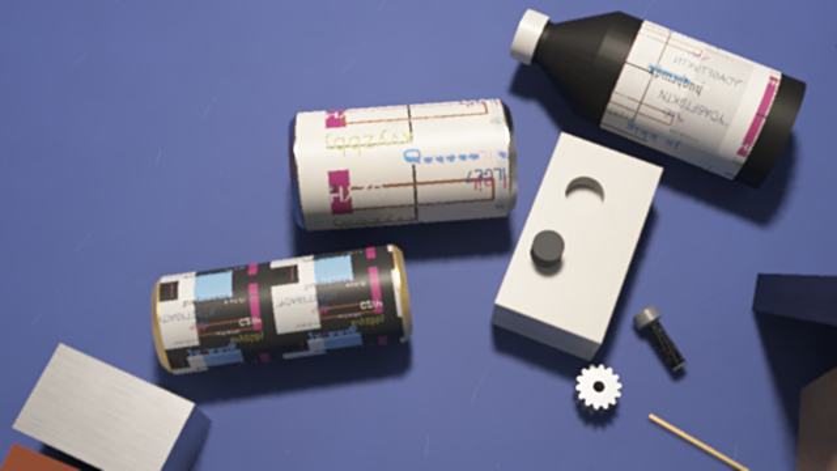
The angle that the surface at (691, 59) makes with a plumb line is 80°.
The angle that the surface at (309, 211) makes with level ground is 65°.
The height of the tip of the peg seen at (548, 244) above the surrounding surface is 0.5 in.
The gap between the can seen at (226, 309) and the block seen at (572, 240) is 1.8 in.
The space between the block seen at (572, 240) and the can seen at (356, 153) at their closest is 0.4 in.
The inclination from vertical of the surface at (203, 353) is 31°.
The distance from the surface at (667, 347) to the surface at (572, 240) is 3.2 in.
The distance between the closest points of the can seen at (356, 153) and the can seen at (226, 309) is 0.5 in.
